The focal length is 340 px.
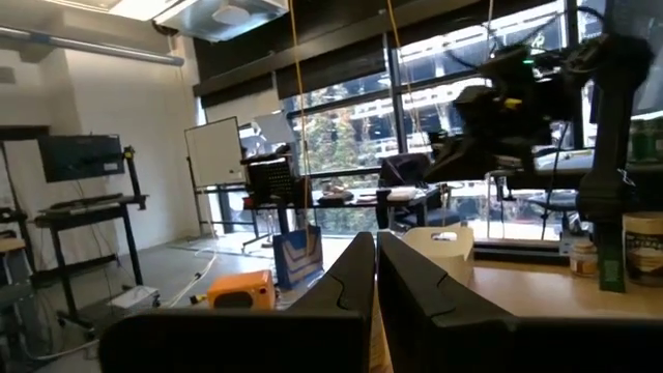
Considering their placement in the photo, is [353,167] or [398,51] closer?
[398,51]

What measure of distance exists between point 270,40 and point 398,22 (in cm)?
178.1

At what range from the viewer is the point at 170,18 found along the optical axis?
4305mm

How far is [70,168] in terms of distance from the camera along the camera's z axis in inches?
98.28

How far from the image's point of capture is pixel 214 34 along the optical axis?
178.13 inches

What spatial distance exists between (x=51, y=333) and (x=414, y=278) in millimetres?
3549

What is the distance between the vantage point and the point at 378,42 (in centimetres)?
368.6

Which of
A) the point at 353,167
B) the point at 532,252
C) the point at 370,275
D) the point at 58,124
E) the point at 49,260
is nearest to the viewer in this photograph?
the point at 370,275

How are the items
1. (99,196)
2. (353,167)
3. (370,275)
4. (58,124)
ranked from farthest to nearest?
(58,124) → (353,167) → (99,196) → (370,275)

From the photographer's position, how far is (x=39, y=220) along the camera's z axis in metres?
2.552

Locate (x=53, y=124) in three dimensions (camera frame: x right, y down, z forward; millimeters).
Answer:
(-3706, -861, 4369)

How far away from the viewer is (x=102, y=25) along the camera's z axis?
14.436 ft

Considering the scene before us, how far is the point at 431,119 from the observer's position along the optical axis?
11.657ft

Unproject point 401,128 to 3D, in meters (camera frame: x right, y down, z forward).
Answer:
(0.740, -0.676, 3.711)

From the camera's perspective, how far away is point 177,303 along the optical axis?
9.661 ft

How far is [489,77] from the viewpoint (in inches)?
18.18

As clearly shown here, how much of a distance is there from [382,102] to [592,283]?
339.5cm

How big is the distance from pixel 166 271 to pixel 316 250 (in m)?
1.889

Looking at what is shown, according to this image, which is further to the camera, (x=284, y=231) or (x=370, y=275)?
(x=284, y=231)

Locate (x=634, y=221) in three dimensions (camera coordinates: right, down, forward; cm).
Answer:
(48.4, 5.0, 53.4)

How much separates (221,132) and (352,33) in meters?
2.072

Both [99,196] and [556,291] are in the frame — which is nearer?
[556,291]

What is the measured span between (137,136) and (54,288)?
8.081 ft
